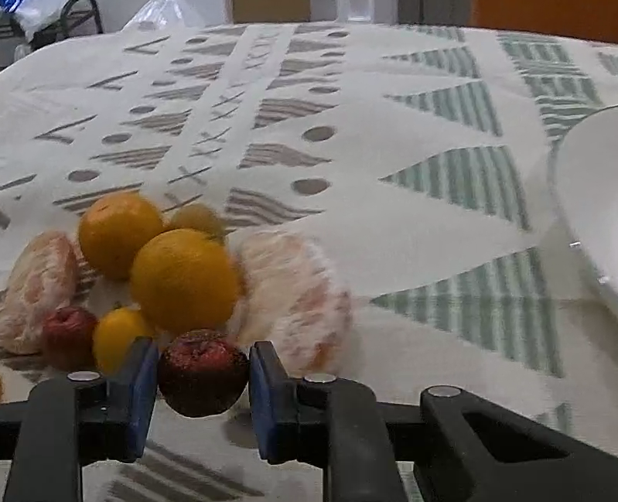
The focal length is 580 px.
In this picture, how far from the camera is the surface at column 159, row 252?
8.1 inches.
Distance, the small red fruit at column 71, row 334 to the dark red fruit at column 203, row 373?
4.0 inches.
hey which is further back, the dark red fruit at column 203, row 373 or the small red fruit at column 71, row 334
The small red fruit.
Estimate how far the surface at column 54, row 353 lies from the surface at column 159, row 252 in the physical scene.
2.3 inches.
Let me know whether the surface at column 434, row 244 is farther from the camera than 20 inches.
Nope.
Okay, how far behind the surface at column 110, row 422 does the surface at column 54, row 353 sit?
4.4 inches.
